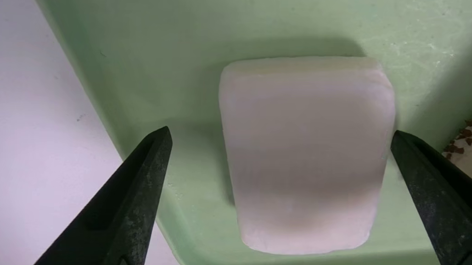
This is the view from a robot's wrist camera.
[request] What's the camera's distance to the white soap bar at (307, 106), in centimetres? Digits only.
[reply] 10
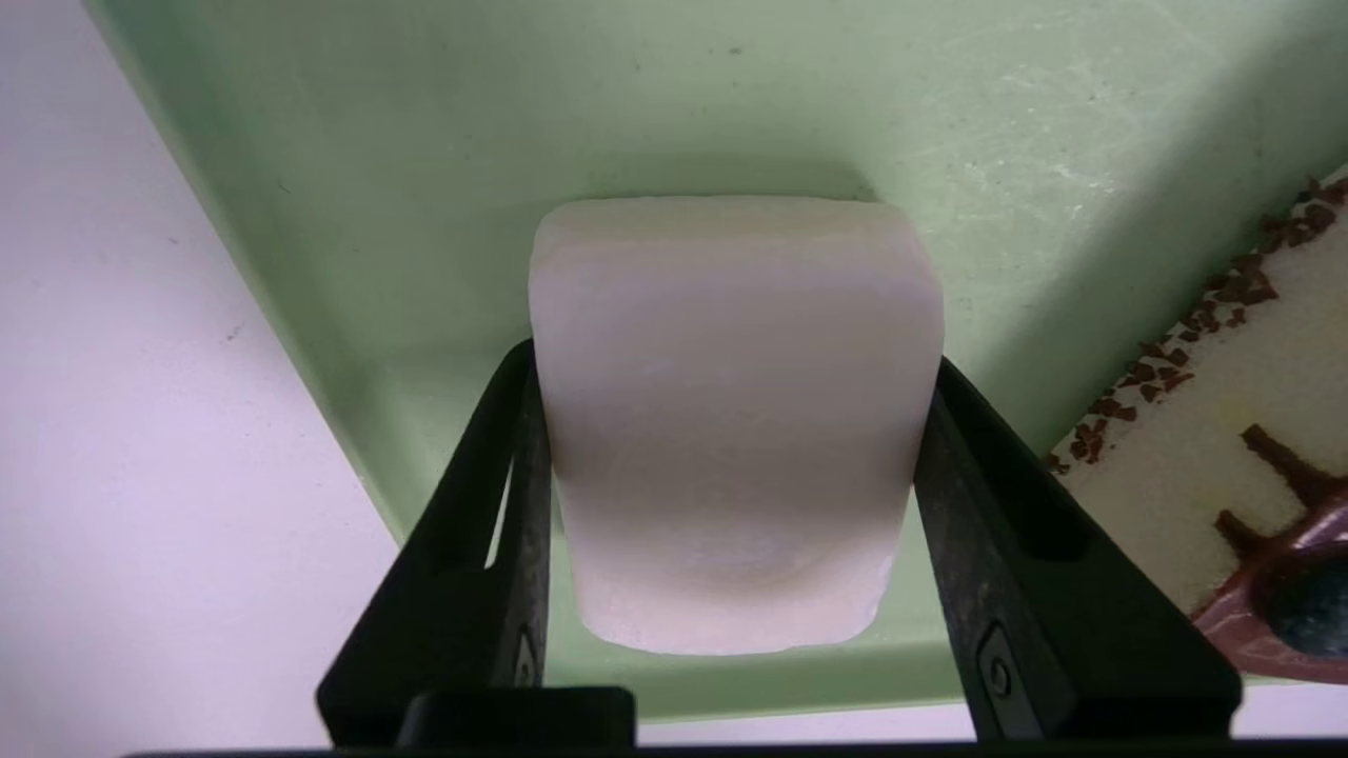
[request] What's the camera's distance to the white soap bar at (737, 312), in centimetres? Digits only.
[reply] 10
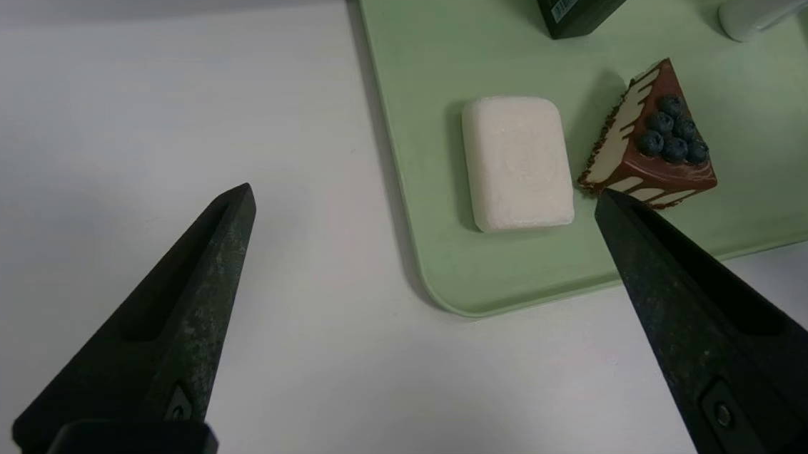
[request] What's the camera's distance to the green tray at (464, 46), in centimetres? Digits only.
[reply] 32
